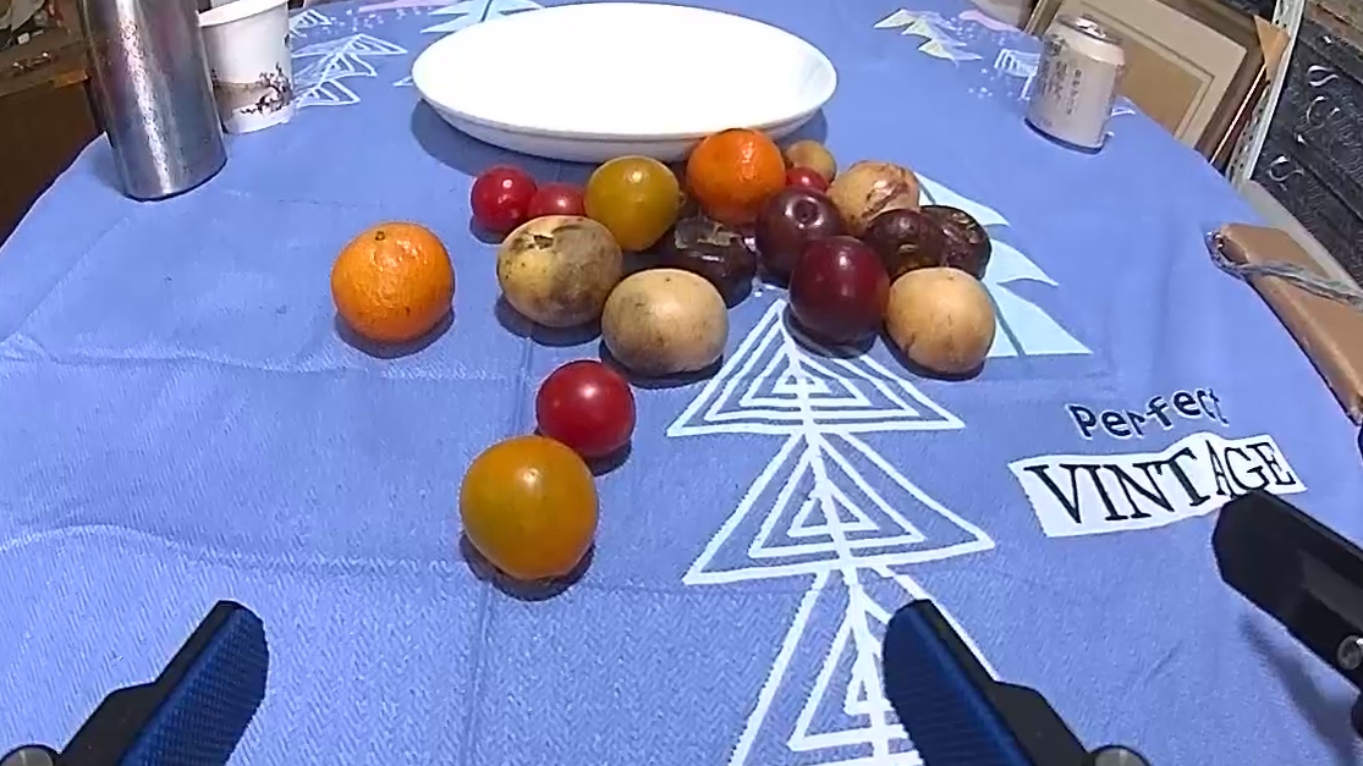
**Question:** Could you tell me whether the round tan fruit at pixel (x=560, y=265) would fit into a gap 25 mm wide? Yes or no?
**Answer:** no

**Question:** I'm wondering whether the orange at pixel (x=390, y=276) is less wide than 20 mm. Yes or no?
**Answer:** no

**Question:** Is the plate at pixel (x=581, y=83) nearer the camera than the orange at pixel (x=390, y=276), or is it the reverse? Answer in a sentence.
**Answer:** Checking the plate at pixel (x=581, y=83) against the orange at pixel (x=390, y=276), the one with less depth is the orange.

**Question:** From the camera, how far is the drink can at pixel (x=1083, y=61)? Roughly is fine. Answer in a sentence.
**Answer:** Looking through the camera, the drink can at pixel (x=1083, y=61) is about 390 mm away.

